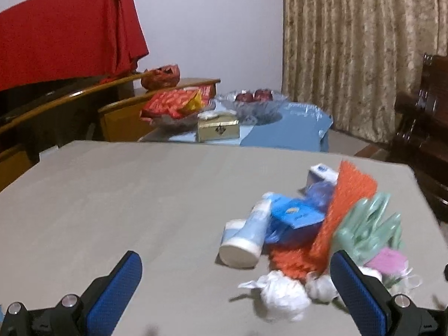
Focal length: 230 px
Determine whether the tissue box located at (215, 125) is wider than 20 centimetres. Yes or no?
no
I'd like the distance from the camera to the tissue box located at (215, 125). Round it.
61 centimetres
